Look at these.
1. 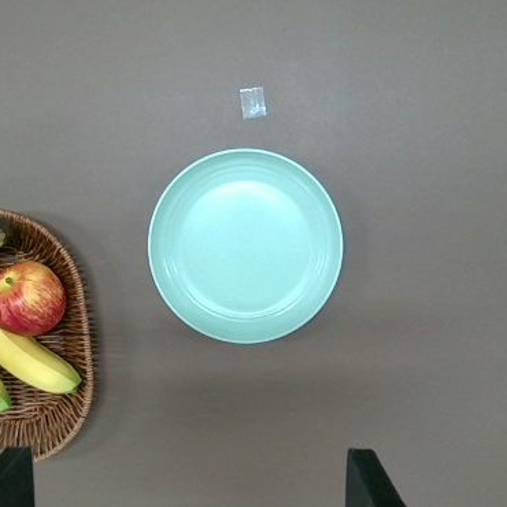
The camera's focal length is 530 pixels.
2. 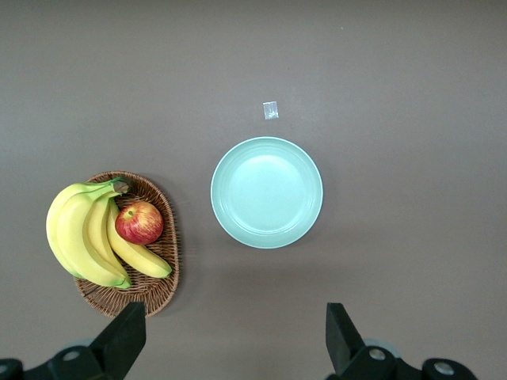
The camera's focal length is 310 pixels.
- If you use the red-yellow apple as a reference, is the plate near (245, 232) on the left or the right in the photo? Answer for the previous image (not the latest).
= right
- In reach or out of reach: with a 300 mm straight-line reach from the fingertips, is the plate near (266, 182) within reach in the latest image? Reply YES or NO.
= NO.
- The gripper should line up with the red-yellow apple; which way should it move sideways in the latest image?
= left
